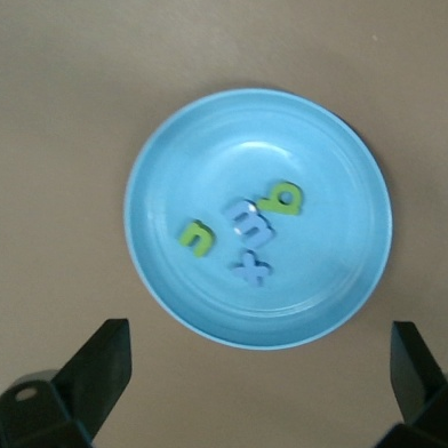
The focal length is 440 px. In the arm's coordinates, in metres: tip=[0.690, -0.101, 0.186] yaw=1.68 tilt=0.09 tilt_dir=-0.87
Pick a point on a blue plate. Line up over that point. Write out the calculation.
Blue plate: at (257, 210)
Spot straight below the gripper: (291, 227)
Gap right in the image ≈ -0.026 m
Gap up in the image ≈ 0.013 m
Image right, in the arm's axes = (cos(yaw), sin(yaw)) = (cos(1.68), sin(1.68)) = (-0.109, 0.994)
Image up, in the arm's axes = (-sin(yaw), cos(yaw)) = (-0.994, -0.109)
Move = gap right · image right + gap up · image up = -0.026 · (-0.109, 0.994) + 0.013 · (-0.994, -0.109) = (-0.010, -0.027) m
Target = tip + move = (0.690, -0.101) + (-0.010, -0.027) = (0.680, -0.128) m
Distance to move = √((-0.010)² + (-0.027)²) = 0.029 m
Lined up before the move (within 0.02 m)? 0.029 ≥ 0.02, so no
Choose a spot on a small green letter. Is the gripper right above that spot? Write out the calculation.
Small green letter: at (197, 233)
Spot straight below the gripper: (291, 227)
Gap right in the image ≈ -0.074 m
Gap up in the image ≈ -0.005 m
Image right, in the arm's axes = (cos(yaw), sin(yaw)) = (cos(1.68), sin(1.68)) = (-0.109, 0.994)
Image up, in the arm's axes = (-sin(yaw), cos(yaw)) = (-0.994, -0.109)
Move = gap right · image right + gap up · image up = -0.074 · (-0.109, 0.994) + (-0.005) · (-0.994, -0.109) = (0.013, -0.073) m
Target = tip + move = (0.690, -0.101) + (0.013, -0.073) = (0.703, -0.174) m
Distance to move = √(0.013² + (-0.073)²) = 0.074 m
Lined up (within 0.02 m)? 0.074 ≥ 0.02, so no
